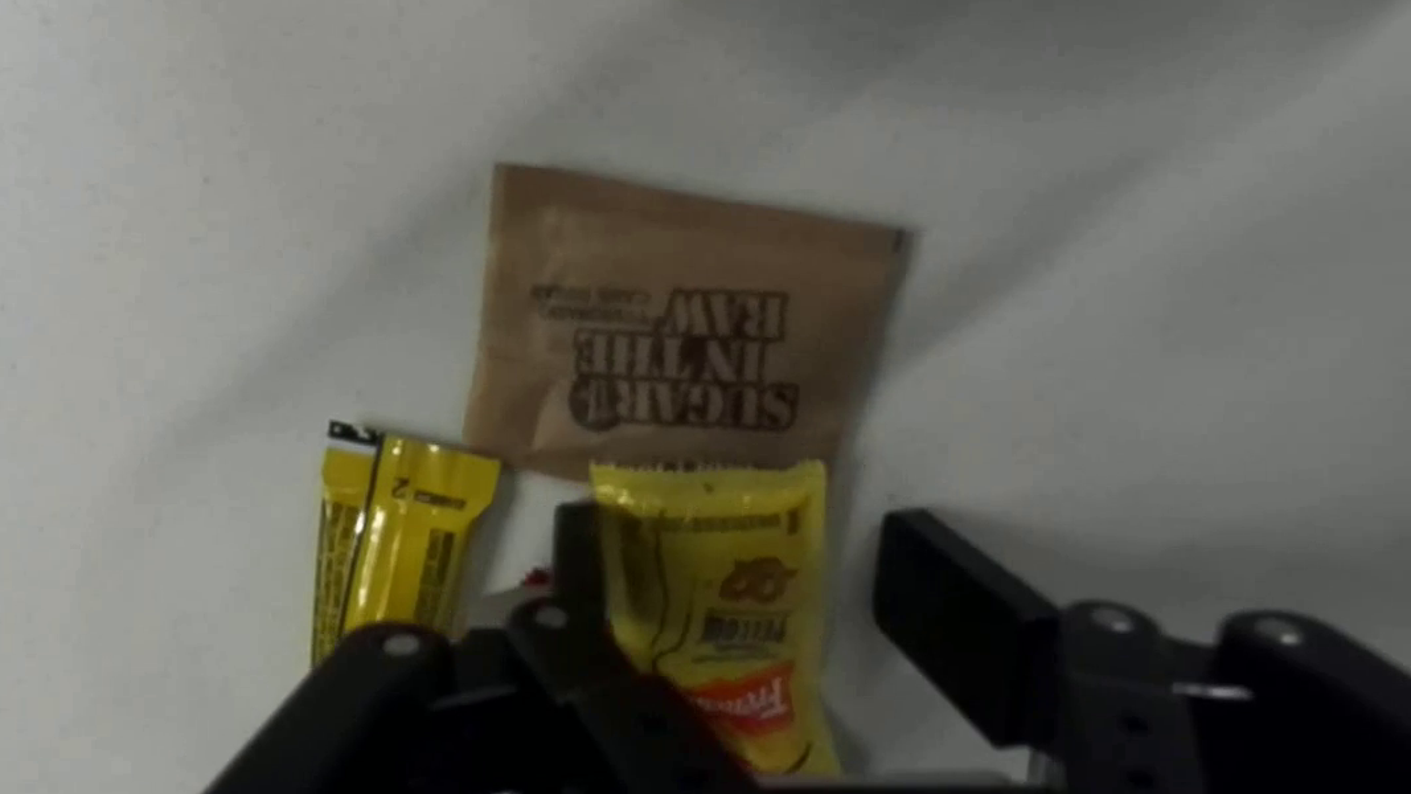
the brown sugar packet long side (cm) = 6
